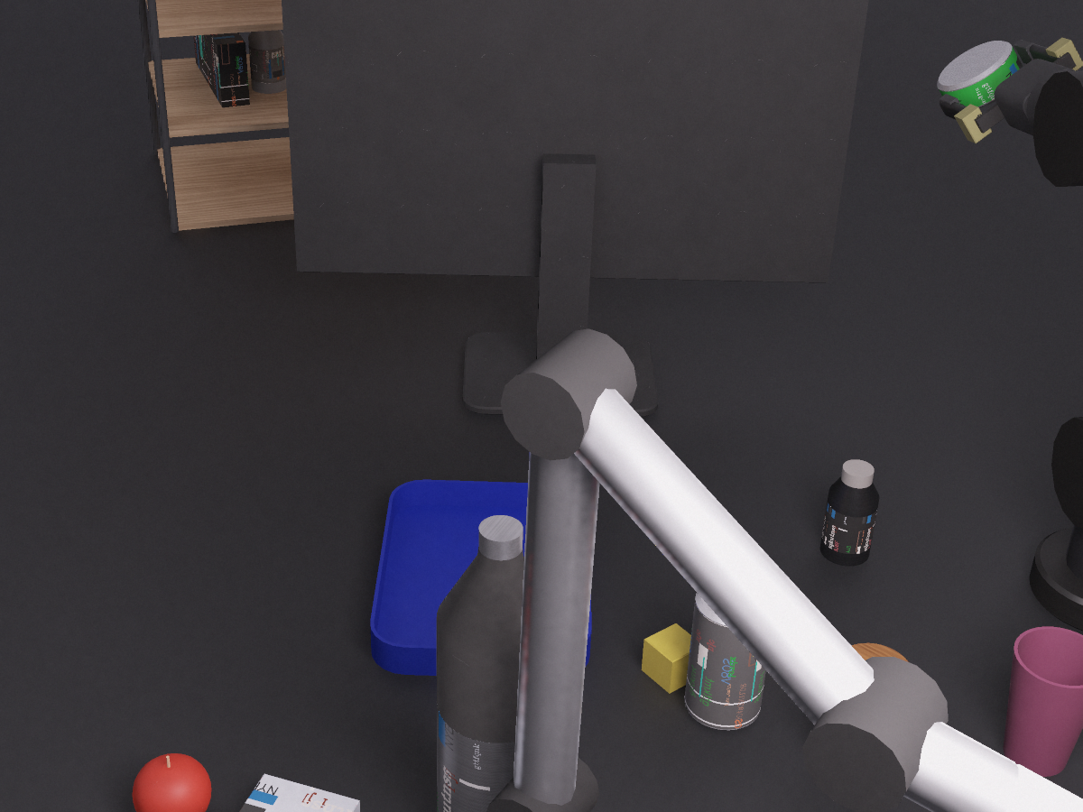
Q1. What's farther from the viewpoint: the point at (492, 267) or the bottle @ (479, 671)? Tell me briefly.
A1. The point at (492, 267), I'd say.

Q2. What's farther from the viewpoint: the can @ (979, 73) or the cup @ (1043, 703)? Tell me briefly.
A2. The can, I'd say.

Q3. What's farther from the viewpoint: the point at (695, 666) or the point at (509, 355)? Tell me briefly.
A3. The point at (509, 355), I'd say.

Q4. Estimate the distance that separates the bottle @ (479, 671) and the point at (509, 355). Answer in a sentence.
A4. I'd say 0.81 m.

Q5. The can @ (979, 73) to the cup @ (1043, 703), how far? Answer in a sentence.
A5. That's roughly 0.69 m.

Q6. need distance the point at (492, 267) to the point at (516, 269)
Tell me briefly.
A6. roughly 0.03 m

